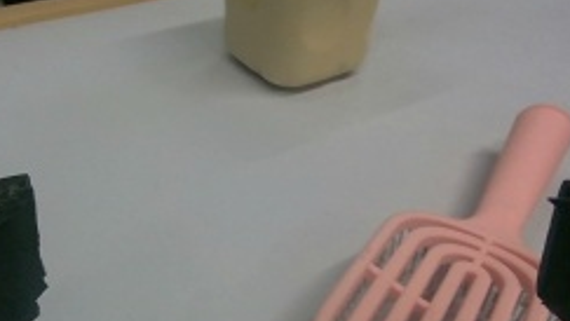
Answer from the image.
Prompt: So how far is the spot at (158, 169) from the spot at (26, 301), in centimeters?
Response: around 19.3 centimeters

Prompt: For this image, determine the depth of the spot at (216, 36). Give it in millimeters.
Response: around 402 millimeters

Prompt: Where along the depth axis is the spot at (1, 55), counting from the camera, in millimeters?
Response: around 349 millimeters

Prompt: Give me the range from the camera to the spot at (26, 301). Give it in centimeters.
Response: around 7.8 centimeters

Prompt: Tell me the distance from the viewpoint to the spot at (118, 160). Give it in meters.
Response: around 0.271 meters

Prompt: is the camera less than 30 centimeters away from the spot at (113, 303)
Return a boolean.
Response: true

